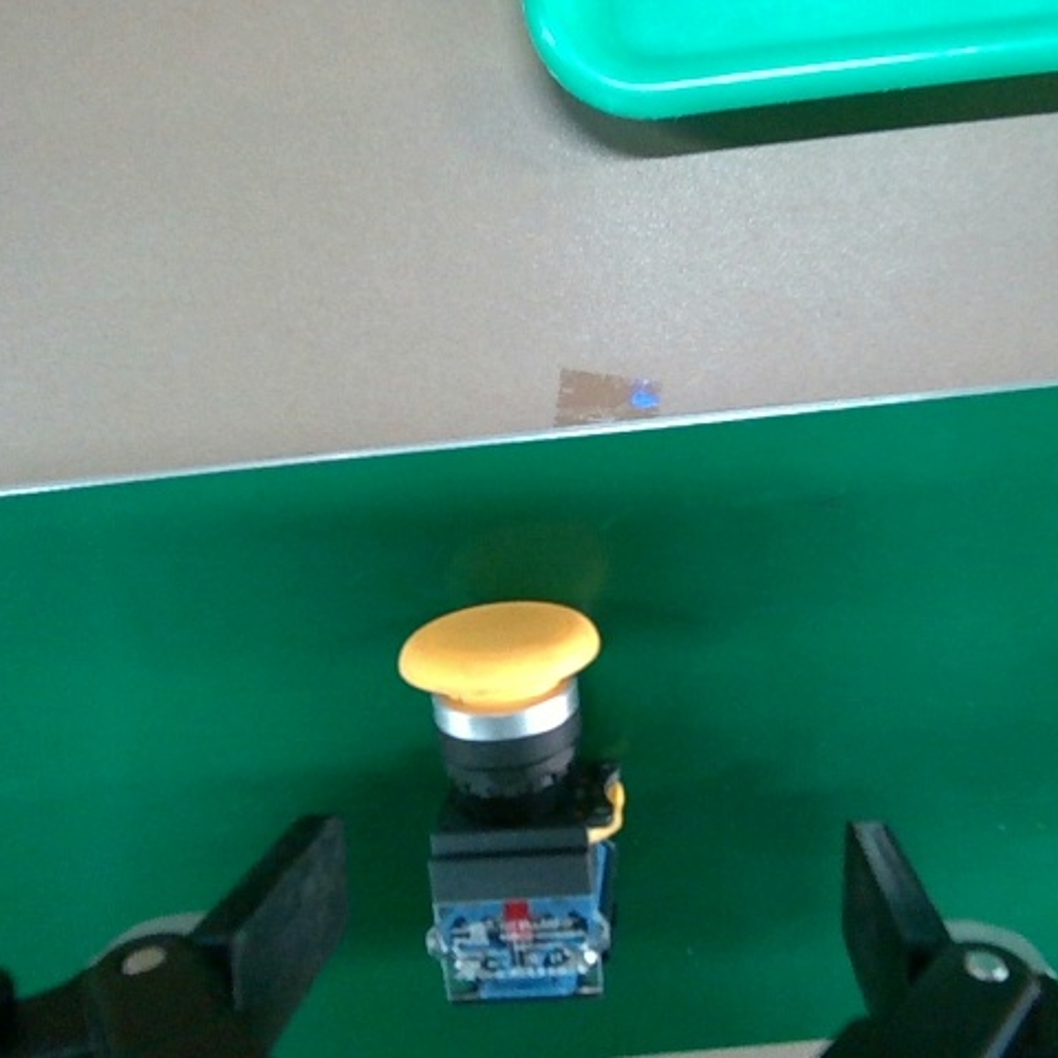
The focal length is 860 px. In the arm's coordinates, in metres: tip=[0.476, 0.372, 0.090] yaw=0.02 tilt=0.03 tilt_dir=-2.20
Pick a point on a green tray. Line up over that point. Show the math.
Green tray: at (635, 56)
Where the gripper would land: (601, 843)
Error right in the image ≈ 0.007 m
Error up in the image ≈ 0.175 m
Image right, in the arm's axes = (cos(yaw), sin(yaw)) = (cos(0.02), sin(0.02)) = (1.000, 0.020)
Image up, in the arm's axes = (-sin(yaw), cos(yaw)) = (-0.020, 1.000)
Move = error right × image right + error up × image up = 0.007 × (1.000, 0.020) + 0.175 × (-0.020, 1.000) = (0.004, 0.175) m
Goal = tip + move = (0.476, 0.372) + (0.004, 0.175) = (0.480, 0.547) m
Length of the move = √(0.004² + 0.175²) = 0.175 m
Lined up already (within 0.02 m)? 0.175 ≥ 0.02, so no
